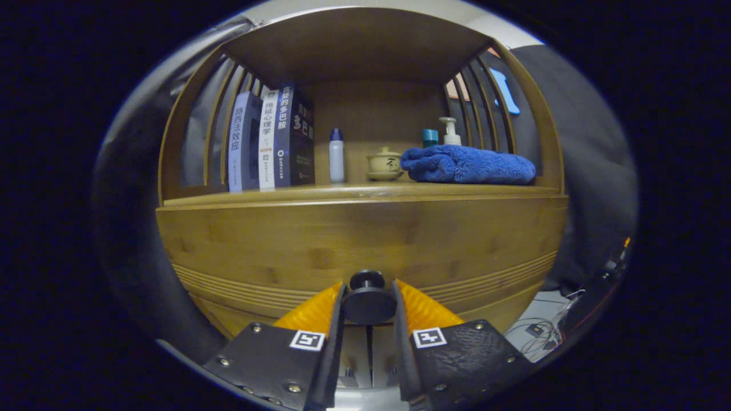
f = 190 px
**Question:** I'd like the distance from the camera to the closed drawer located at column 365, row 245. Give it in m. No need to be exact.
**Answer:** approximately 0.14 m

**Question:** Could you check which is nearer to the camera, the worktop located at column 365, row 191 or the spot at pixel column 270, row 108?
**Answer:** the worktop located at column 365, row 191

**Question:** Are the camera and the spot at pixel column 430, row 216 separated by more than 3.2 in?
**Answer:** yes

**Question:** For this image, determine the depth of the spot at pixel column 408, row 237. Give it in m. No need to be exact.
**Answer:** approximately 0.14 m

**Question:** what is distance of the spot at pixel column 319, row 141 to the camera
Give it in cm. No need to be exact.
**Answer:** approximately 46 cm

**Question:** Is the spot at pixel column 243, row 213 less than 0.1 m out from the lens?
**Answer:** no

